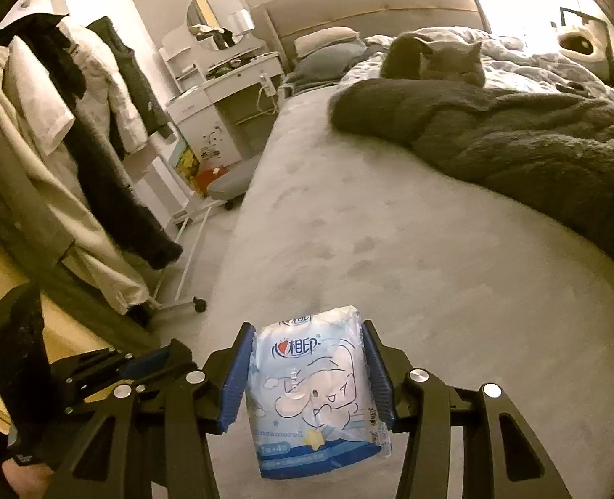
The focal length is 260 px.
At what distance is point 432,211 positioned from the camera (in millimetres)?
238

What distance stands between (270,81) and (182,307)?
4.250 ft

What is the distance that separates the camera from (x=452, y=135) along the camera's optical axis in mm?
253

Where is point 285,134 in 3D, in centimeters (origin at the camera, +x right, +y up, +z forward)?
(-5.1, 27.6, 57.7)

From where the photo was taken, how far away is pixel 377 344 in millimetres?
94

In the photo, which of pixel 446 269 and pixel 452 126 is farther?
pixel 452 126

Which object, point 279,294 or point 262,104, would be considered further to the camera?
point 262,104

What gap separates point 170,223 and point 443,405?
5.183ft

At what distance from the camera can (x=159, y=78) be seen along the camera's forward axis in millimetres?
1241

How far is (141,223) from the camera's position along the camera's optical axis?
22.76 inches

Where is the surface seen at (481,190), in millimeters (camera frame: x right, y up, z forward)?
(189, 66, 229)

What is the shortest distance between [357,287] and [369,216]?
91 mm

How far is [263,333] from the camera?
112 mm

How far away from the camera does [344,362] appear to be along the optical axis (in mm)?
95

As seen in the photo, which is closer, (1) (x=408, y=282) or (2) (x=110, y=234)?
(1) (x=408, y=282)

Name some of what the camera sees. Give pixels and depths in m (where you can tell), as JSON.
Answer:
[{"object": "dark fuzzy blanket", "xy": [518, 144]}, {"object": "white dressing table", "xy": [223, 81], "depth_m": 1.256}, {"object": "grey cat", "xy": [442, 60], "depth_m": 0.265}]

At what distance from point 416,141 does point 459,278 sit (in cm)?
20.8

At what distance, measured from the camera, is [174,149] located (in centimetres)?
137.8
